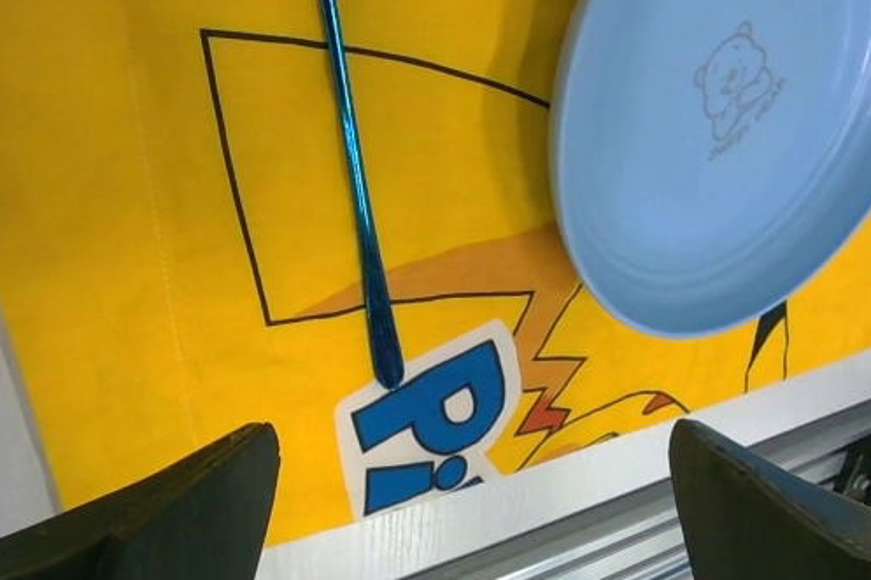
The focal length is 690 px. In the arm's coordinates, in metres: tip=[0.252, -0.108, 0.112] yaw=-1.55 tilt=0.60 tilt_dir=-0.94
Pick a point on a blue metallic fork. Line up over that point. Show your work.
Blue metallic fork: at (377, 302)
Where the gripper would land: (324, 270)
Error right in the image ~ 0.018 m
Error up in the image ~ -0.016 m
Image right, in the arm's axes = (cos(yaw), sin(yaw)) = (cos(-1.55), sin(-1.55)) = (0.021, -1.000)
Image up, in the arm's axes = (-sin(yaw), cos(yaw)) = (1.000, 0.021)
Move = error right * image right + error up * image up = 0.018 * (0.021, -1.000) + (-0.016) * (1.000, 0.021) = (-0.016, -0.018) m
Goal = tip + move = (0.252, -0.108) + (-0.016, -0.018) = (0.236, -0.126) m
Length of the move = sqrt((-0.016)**2 + (-0.018)**2) = 0.024 m
Lined up already (within 0.02 m)? 0.024 >= 0.02, so no
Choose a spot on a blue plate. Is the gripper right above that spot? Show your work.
Blue plate: at (750, 70)
Where the gripper would land: (324, 270)
Error right in the image ~ 0.178 m
Error up in the image ~ 0.047 m
Image right, in the arm's axes = (cos(yaw), sin(yaw)) = (cos(-1.55), sin(-1.55)) = (0.021, -1.000)
Image up, in the arm's axes = (-sin(yaw), cos(yaw)) = (1.000, 0.021)
Move = error right * image right + error up * image up = 0.178 * (0.021, -1.000) + 0.047 * (1.000, 0.021) = (0.051, -0.177) m
Goal = tip + move = (0.252, -0.108) + (0.051, -0.177) = (0.303, -0.285) m
Length of the move = sqrt(0.051**2 + (-0.177)**2) = 0.184 m
Lined up (within 0.02 m)? 0.184 >= 0.02, so no
